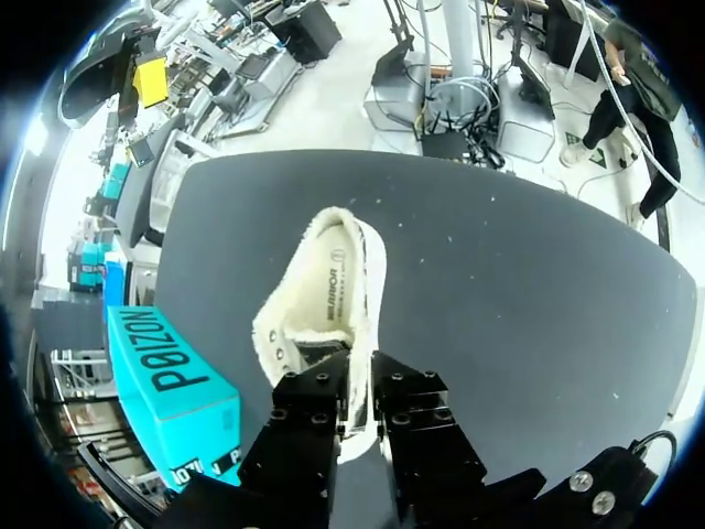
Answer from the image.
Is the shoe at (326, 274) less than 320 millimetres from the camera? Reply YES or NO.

YES

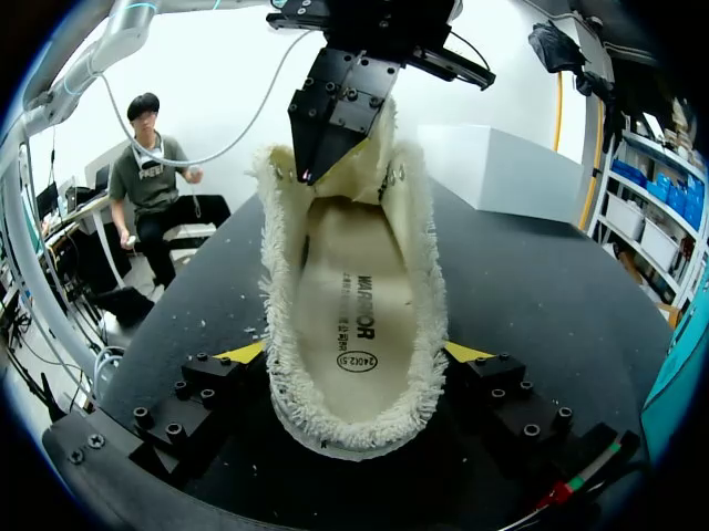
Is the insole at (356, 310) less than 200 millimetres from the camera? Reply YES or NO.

YES

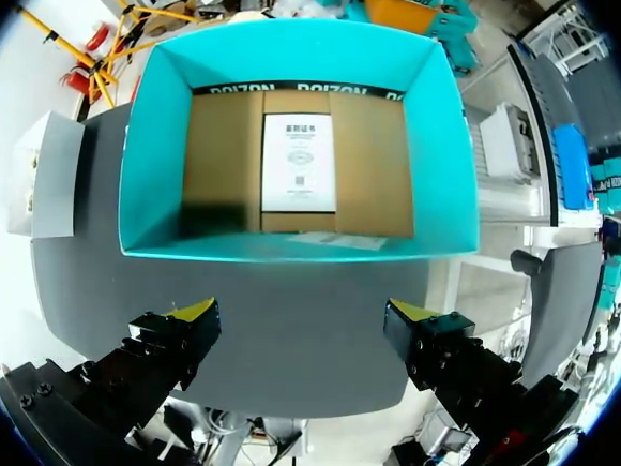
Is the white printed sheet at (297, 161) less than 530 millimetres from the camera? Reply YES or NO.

YES

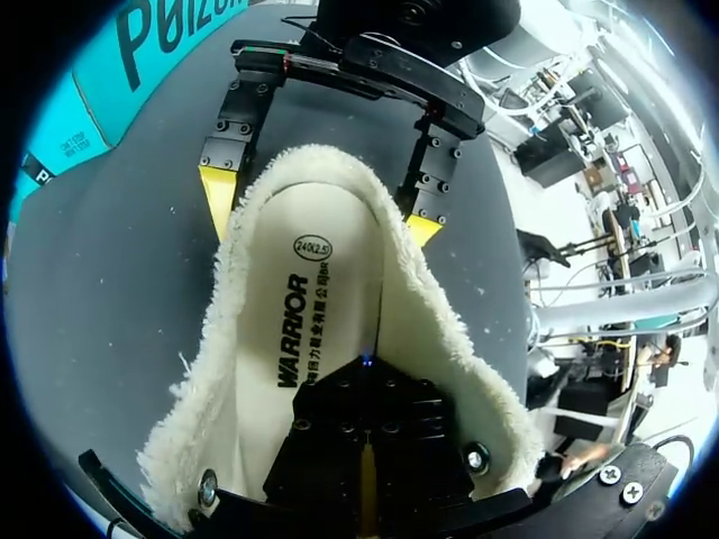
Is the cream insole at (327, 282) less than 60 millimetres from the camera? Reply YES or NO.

NO

